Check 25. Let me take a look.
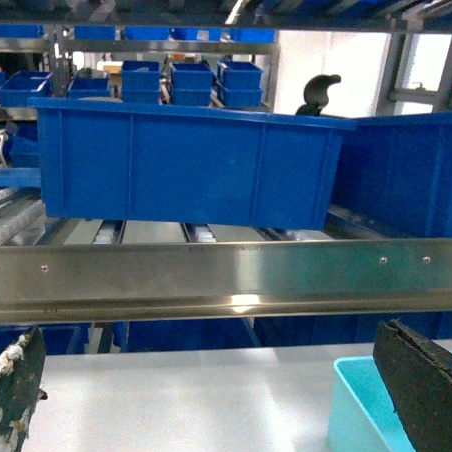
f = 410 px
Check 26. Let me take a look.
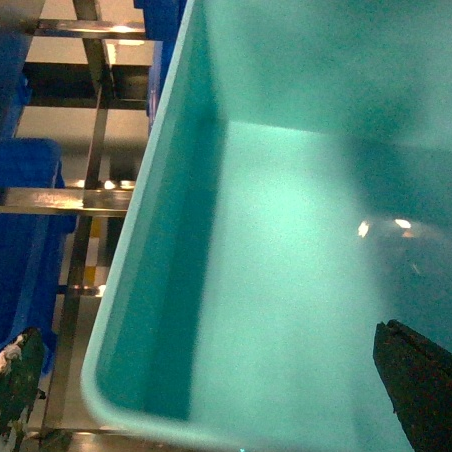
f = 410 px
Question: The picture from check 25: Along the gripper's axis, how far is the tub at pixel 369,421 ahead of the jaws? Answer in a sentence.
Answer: The tub at pixel 369,421 lies ahead of the gripper tips, along the gripper axis, by 0.142 metres.

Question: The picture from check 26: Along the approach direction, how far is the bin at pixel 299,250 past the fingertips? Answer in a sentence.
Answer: Ignoring sideways offset, the bin at pixel 299,250 is ahead of the fingertips along the tool axis by 0.143 metres.

